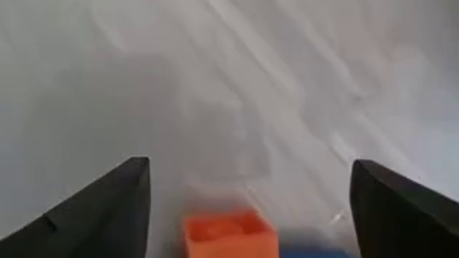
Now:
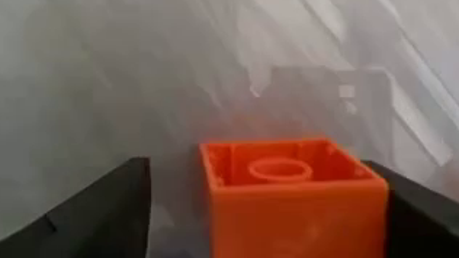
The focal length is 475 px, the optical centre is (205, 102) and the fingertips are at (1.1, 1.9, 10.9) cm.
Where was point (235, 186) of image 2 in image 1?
[201, 241]
